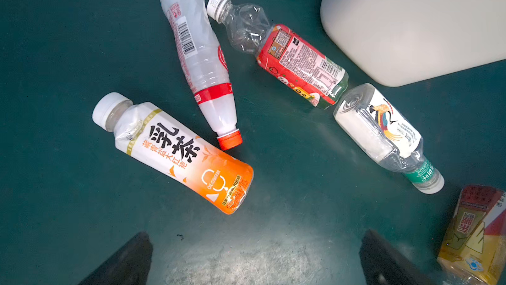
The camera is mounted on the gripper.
Quick one, camera's view: which side of the white-capped orange bottle seen at (x=153, y=138) is farther from the gripper, left or right? -> left
Which side edge, right or left, could the white-capped orange bottle seen at (x=153, y=138) reach only after the longer sideways trip? -> right
